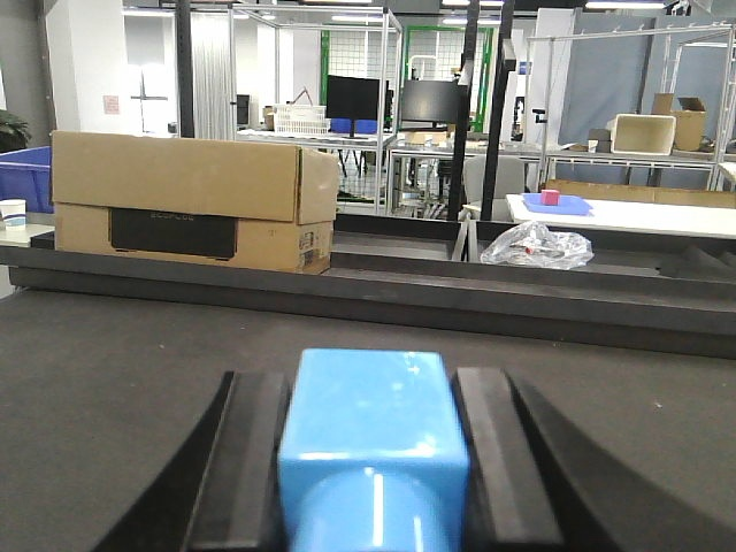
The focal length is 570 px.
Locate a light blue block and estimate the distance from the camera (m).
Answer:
(374, 403), 0.099 m

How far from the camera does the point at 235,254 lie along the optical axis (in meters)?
0.995

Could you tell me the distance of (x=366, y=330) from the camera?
3.036 feet

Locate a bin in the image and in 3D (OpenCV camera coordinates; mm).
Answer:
(23, 173), at (-971, -240, 1653)

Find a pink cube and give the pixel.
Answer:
(551, 196)

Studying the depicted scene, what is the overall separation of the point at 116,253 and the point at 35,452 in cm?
49.4

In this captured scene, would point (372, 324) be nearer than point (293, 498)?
No

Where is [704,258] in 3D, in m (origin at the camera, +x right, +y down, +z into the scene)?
(0.948, 0.003, 1.611)

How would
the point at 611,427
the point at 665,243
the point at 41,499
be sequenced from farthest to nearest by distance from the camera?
the point at 665,243 → the point at 611,427 → the point at 41,499

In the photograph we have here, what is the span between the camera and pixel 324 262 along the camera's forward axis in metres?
1.107

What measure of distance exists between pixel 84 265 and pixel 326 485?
1.055 metres

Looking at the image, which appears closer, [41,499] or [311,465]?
[311,465]

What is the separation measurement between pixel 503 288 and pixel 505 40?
35.83 inches

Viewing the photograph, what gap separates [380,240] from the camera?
1796 millimetres

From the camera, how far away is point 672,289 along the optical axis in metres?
1.045

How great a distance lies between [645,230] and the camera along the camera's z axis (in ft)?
5.995

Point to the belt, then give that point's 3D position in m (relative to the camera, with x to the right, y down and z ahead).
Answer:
(116, 368), at (-0.333, 0.150, 0.777)

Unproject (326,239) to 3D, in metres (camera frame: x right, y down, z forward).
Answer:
(-0.074, -0.034, 1.102)

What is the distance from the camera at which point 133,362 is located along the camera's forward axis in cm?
79.7

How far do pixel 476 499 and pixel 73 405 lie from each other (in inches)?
28.27

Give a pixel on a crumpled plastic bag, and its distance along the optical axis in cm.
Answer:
(535, 244), 156.7 cm

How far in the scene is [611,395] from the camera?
2.454 feet
